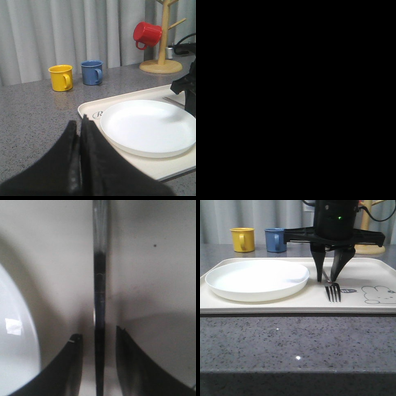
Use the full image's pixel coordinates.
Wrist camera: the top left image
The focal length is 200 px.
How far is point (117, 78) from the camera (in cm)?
70.0
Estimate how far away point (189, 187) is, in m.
0.28
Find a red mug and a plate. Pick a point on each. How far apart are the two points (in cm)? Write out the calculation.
Red mug: pixel (146, 35), depth ~ 67.3 cm
Plate: pixel (150, 125), depth ~ 41.5 cm
Gap in the image plane ~ 26.5 cm
Depth gap = 67.3 - 41.5 = 25.8 cm
Total distance = sqrt(gap in the image plane**2 + depth gap**2) = sqrt(26.5**2 + 25.8**2) = 37.0 cm
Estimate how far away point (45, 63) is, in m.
0.76
